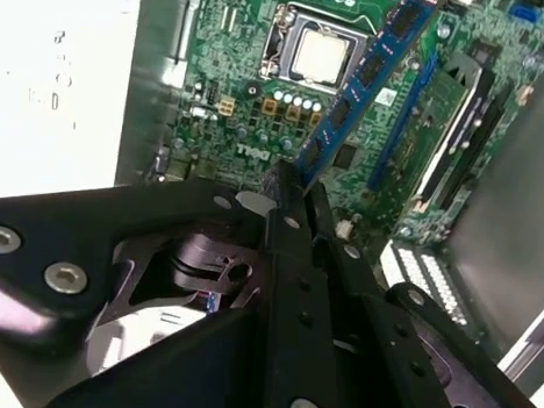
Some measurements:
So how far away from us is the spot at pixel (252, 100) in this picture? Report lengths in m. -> 0.342 metres
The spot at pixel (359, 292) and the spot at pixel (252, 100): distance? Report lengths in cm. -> 25.7 centimetres
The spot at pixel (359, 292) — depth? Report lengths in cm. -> 10.7 centimetres
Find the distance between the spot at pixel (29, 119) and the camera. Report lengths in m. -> 0.199 metres
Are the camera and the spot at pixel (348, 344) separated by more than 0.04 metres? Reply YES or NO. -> YES
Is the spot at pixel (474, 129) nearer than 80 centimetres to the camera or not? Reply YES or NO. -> YES
